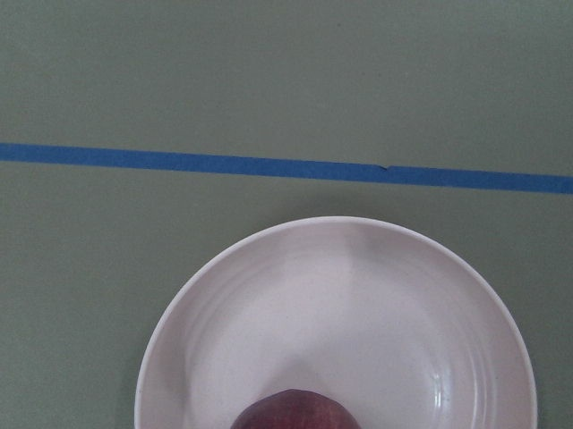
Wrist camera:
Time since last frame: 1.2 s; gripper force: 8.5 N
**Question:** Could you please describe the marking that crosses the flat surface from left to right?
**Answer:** It is a long, narrow, nearly straight stripe that slopes slightly down to the right.

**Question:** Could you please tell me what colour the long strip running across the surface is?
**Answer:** The strip is blue.

**Question:** Is the spot at pixel (x=283, y=400) less than 10 centimeters from the camera?
**Answer:** No.

**Question:** depth from camera for the plate seen at (x=358, y=305)
Give it in centimetres. Round it.
**Answer:** Approximately 23 centimeters.

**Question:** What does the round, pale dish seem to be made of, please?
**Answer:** It seems to be made of a smooth, hard material such as plastic or ceramic.

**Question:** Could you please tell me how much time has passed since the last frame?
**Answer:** 1.2 s

